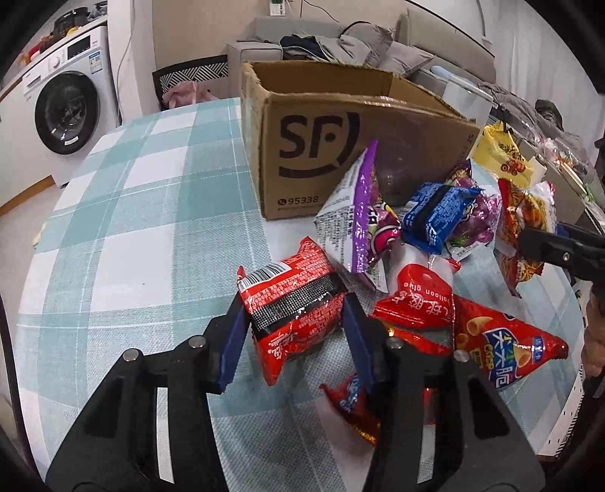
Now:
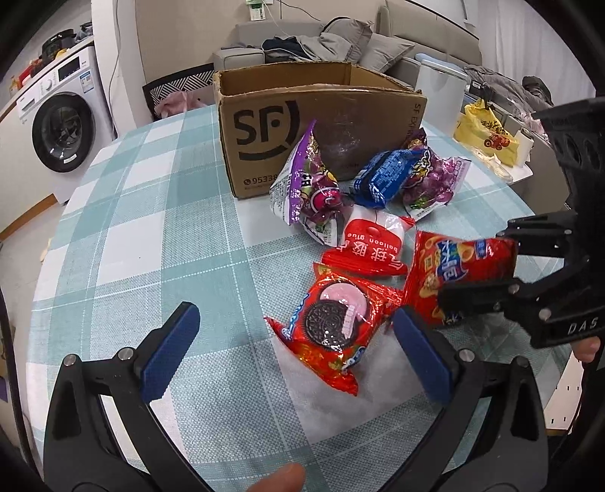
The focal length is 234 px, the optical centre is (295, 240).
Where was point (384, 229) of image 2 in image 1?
[437, 276]
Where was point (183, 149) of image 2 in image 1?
[195, 147]
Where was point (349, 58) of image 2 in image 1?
[367, 63]
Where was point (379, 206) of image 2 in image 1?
[435, 251]
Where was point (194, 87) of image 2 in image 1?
[205, 78]
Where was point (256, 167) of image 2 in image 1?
[296, 186]
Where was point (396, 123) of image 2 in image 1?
[448, 152]
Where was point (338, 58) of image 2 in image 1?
[357, 63]
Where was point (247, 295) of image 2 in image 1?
hidden
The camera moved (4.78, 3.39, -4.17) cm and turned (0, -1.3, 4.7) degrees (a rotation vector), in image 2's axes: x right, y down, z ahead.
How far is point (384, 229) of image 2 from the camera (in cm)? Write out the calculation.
Same point in image 1: (437, 276)
Lens distortion: too large to triangulate
Estimated depth ≈ 22.4 cm
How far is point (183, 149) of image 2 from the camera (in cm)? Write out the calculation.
Same point in image 1: (195, 147)
Lens distortion: too large to triangulate
Estimated depth ≈ 40.3 cm
